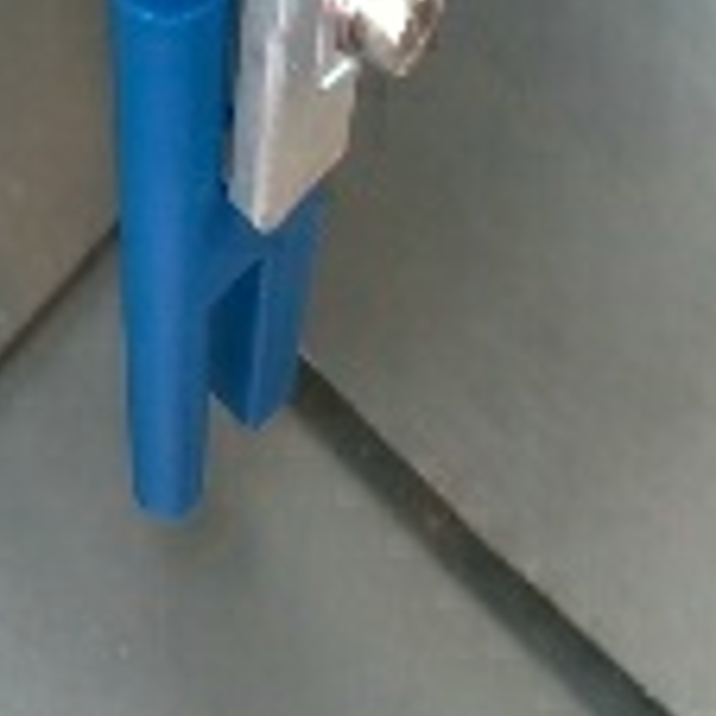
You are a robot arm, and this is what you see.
* **range to the point at 415,687:** 0.232 m
* **depth to the point at 662,15:** 0.221 m
* **the point at 174,345/the point at 326,712 closer to camera:** The point at 174,345
* **the point at 47,541 distance to camera:** 0.229 m
* **depth at the point at 712,351:** 0.221 m
* **the point at 598,307 depth from viewpoint:** 0.227 m
* **true distance the point at 712,351 to the point at 662,15:** 0.053 m
